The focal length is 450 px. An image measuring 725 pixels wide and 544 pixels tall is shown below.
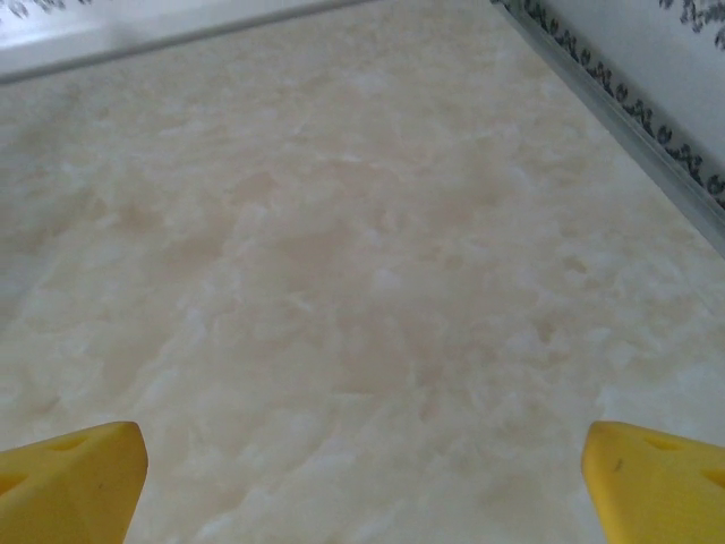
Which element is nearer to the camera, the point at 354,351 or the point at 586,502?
the point at 586,502

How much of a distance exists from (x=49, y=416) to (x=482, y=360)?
0.755ft

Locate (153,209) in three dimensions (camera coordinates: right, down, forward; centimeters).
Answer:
(-14.7, -4.8, 31.2)

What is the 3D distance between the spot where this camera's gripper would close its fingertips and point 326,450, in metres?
0.130

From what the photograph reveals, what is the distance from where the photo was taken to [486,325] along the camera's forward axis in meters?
0.241

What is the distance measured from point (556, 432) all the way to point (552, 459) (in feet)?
0.042

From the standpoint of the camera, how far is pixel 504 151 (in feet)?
1.028

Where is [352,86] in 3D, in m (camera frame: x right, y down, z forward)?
(-0.008, -0.158, 0.370)

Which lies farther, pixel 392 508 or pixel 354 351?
pixel 354 351

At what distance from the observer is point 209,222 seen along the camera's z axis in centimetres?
30.0

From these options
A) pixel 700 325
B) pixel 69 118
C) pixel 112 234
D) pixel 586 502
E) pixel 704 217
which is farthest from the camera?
pixel 69 118

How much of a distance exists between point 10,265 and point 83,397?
124mm

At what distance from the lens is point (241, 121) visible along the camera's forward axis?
0.356 meters

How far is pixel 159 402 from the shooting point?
23.3 cm

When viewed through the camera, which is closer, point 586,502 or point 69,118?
point 586,502

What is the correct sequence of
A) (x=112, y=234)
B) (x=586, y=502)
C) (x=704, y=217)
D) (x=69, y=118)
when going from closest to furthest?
(x=586, y=502) → (x=704, y=217) → (x=112, y=234) → (x=69, y=118)

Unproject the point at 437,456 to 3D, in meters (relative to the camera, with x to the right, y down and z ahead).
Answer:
(0.035, 0.083, 0.207)

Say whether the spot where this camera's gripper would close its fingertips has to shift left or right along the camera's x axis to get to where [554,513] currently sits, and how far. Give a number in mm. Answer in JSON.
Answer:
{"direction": "right", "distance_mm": 82}

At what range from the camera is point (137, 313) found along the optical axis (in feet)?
0.868

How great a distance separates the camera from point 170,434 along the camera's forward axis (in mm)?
223

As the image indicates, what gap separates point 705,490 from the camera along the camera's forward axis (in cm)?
6.4

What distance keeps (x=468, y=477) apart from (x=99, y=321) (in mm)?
224

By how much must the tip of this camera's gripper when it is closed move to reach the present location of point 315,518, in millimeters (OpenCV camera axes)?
(-22, 72, 104)

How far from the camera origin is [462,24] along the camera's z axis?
40.9 centimetres

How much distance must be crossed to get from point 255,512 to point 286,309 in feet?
0.344

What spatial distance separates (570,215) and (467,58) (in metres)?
0.185

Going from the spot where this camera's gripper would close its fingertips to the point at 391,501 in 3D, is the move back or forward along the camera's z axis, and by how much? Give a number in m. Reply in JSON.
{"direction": "forward", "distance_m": 0.105}
